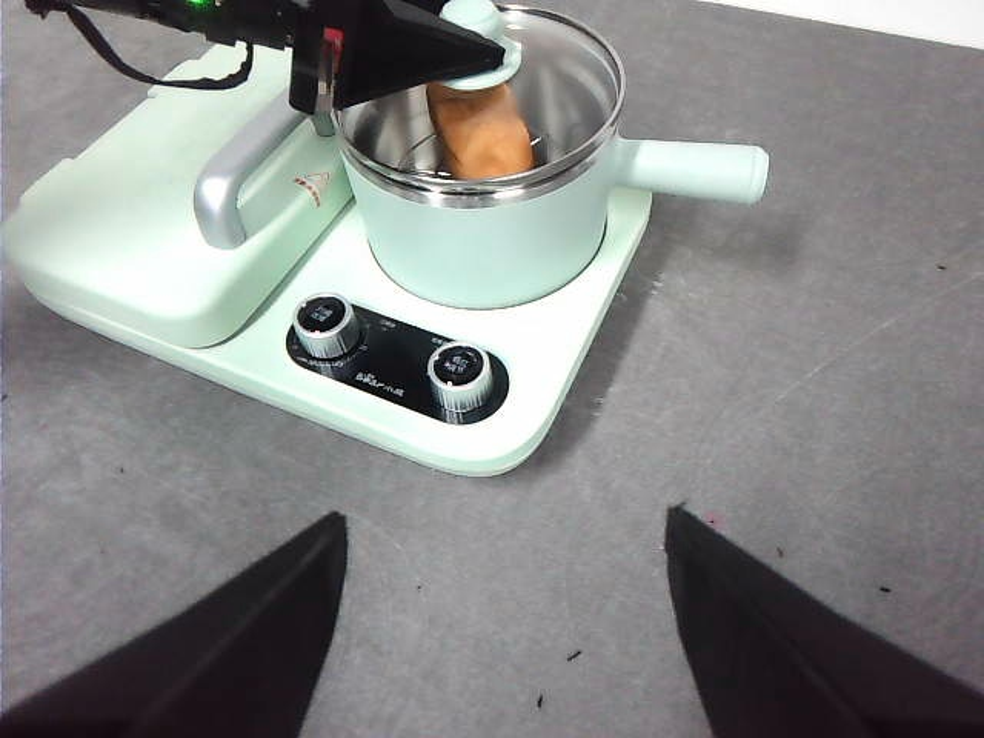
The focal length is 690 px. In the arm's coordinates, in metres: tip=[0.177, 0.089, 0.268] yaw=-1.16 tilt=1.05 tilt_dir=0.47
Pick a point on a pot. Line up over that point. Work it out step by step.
Pot: at (477, 231)
Where the gripper would land: below the image
Gap right in the image ≈ -0.027 m
Gap up in the image ≈ 0.222 m
Image right, in the arm's axes = (cos(yaw), sin(yaw)) = (cos(-1.16), sin(-1.16)) = (0.399, -0.917)
Image up, in the arm's axes = (-sin(yaw), cos(yaw)) = (0.917, 0.399)
Move = gap right · image right + gap up · image up = -0.027 · (0.399, -0.917) + 0.222 · (0.917, 0.399) = (0.193, 0.113) m
Goal = tip + move = (0.177, 0.089) + (0.193, 0.113) = (0.370, 0.202) m
Distance to move = √(0.193² + 0.113²) = 0.224 m
Already lined up (within 0.02 m)? 0.224 ≥ 0.02, so no
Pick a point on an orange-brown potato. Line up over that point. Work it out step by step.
Orange-brown potato: at (480, 129)
Where the gripper would land: below the image
Gap right in the image ≈ -0.024 m
Gap up in the image ≈ 0.281 m
Image right, in the arm's axes = (cos(yaw), sin(yaw)) = (cos(-1.16), sin(-1.16)) = (0.399, -0.917)
Image up, in the arm's axes = (-sin(yaw), cos(yaw)) = (0.917, 0.399)
Move = gap right · image right + gap up · image up = -0.024 · (0.399, -0.917) + 0.281 · (0.917, 0.399) = (0.248, 0.134) m
Goal = tip + move = (0.177, 0.089) + (0.248, 0.134) = (0.425, 0.223) m
Distance to move = √(0.248² + 0.134²) = 0.282 m
Already lined up (within 0.02 m)? 0.282 ≥ 0.02, so no
